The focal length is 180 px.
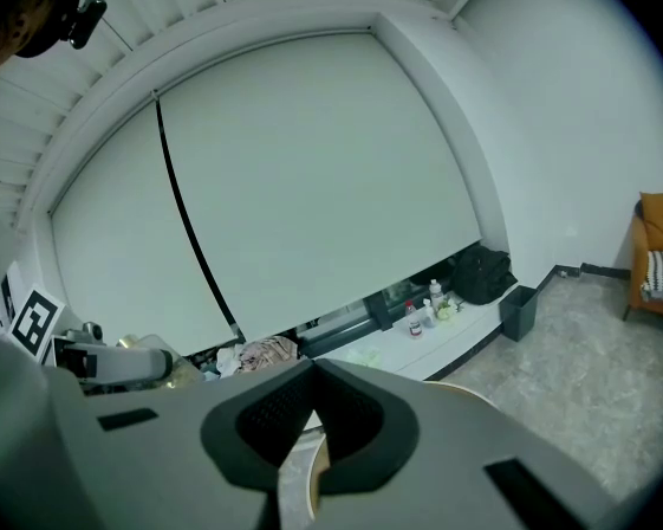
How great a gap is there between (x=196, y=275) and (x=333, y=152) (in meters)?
1.024

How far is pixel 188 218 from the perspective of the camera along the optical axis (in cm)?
81.2

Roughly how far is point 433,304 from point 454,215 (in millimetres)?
586

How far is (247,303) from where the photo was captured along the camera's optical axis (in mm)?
909

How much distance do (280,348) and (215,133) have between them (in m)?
1.293

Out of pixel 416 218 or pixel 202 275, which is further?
pixel 416 218

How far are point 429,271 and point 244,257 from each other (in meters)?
1.386

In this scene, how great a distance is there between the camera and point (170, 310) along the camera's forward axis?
825 millimetres

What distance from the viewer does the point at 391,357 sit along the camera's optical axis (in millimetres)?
862

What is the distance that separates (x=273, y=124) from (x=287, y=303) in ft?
3.323

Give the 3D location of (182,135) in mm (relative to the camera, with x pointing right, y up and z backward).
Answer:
(-888, 815, -741)

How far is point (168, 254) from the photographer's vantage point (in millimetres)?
798

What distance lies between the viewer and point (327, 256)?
0.947 metres

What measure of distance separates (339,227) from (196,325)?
1.016 metres

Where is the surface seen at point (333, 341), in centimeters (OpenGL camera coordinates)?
(2.1, -50.1, -111.8)

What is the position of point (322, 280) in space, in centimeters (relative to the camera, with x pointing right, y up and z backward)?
(-5.0, -8.6, -95.6)

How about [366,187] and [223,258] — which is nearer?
[223,258]

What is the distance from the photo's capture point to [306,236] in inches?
36.23

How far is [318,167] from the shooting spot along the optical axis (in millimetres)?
893

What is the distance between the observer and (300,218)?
907mm
